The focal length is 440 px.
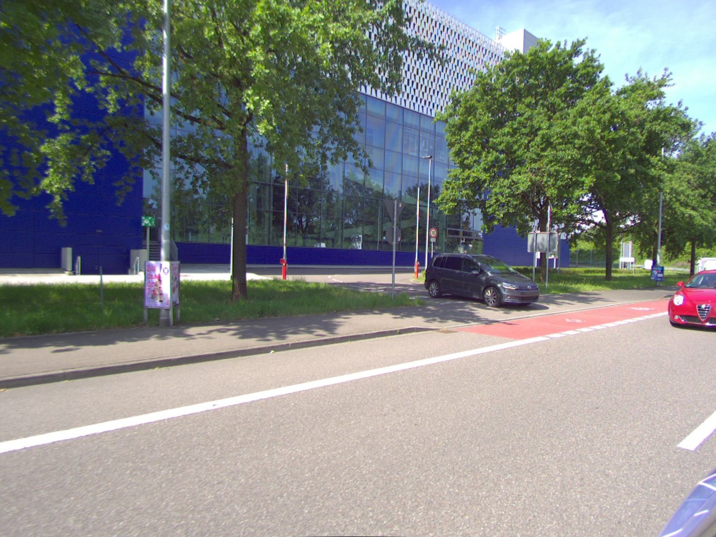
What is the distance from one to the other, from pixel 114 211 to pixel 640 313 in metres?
24.7

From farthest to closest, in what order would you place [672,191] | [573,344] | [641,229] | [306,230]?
1. [306,230]
2. [641,229]
3. [672,191]
4. [573,344]

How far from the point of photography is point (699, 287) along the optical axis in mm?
11214

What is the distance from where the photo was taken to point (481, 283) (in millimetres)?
14851

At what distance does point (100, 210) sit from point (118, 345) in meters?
19.9

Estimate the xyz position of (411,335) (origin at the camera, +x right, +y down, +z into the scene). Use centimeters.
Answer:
(110, 133, 921)

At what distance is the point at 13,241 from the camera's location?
21380 millimetres

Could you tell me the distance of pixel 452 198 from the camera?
27805 millimetres

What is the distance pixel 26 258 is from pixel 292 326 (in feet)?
64.0

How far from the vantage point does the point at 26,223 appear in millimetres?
21672

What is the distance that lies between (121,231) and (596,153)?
83.9 ft

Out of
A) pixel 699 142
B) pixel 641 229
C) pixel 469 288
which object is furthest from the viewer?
pixel 641 229

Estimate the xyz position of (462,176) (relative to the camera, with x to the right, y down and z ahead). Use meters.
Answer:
(5.98, -5.08, 25.48)

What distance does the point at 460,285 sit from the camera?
51.7ft

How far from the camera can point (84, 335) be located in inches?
296

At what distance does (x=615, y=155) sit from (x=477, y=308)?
16.6m

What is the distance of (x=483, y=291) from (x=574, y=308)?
313cm

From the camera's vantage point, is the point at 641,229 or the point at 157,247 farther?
the point at 641,229

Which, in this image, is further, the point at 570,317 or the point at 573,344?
the point at 570,317

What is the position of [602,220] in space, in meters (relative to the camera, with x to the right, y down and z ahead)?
(19.25, -3.65, 35.05)

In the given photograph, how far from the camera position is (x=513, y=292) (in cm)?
1400

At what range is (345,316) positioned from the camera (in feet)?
35.5
